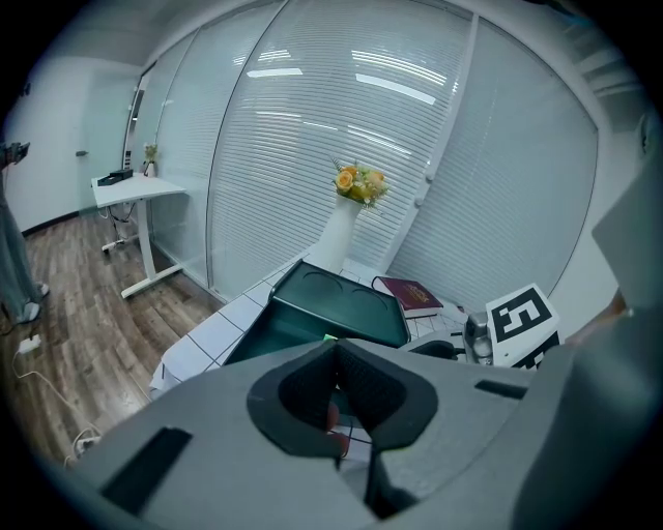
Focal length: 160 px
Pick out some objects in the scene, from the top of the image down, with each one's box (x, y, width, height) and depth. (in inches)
- yellow flower bouquet: [332, 158, 56, 50], 14.1 in
- white vase: [307, 195, 56, 79], 16.7 in
- dark green storage box: [226, 261, 183, 103], 10.0 in
- dark red book: [375, 276, 68, 42], 17.4 in

